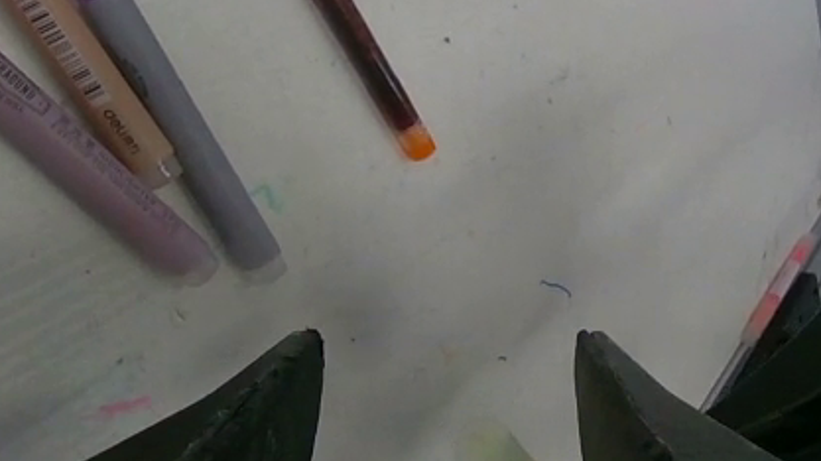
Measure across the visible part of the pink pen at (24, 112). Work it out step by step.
Physical size ~ 1.3 cm
Opposite edges: (2, 137), (42, 94)
Size in the image = sqrt((42 - 2)**2 + (137 - 94)**2) = 59 px
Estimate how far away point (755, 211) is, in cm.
51.4
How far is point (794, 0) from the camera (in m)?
0.584
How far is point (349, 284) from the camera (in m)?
0.235
